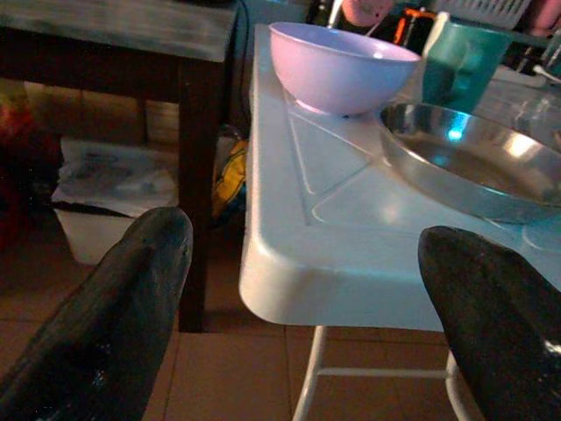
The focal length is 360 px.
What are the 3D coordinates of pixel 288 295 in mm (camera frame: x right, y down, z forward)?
(3, 40, 167)

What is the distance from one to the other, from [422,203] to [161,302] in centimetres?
19.2

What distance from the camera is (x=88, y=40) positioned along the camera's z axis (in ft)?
1.540

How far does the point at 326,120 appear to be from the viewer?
1.042ft

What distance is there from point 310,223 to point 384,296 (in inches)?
2.03

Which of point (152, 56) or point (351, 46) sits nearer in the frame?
point (351, 46)

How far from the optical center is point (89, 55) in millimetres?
482

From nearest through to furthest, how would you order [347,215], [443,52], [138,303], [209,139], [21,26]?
[138,303], [347,215], [443,52], [21,26], [209,139]

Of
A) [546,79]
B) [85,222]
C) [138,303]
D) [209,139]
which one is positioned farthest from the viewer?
[85,222]

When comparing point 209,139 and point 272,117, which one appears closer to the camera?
point 272,117

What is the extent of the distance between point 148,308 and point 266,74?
381 millimetres

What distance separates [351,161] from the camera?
0.846ft

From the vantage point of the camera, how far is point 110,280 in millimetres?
64

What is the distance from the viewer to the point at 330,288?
0.530 feet

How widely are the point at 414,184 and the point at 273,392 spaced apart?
0.744 m

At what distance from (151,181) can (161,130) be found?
193mm

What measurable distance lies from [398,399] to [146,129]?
3.223 ft

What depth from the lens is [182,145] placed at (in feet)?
1.905

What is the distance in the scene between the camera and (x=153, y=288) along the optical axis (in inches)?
2.82

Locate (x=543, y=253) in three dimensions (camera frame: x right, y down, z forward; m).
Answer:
(0.150, 0.024, 0.202)

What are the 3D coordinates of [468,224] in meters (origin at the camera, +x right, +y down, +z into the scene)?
(0.114, 0.009, 0.215)

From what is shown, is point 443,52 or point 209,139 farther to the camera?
point 209,139

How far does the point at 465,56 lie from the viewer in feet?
1.134
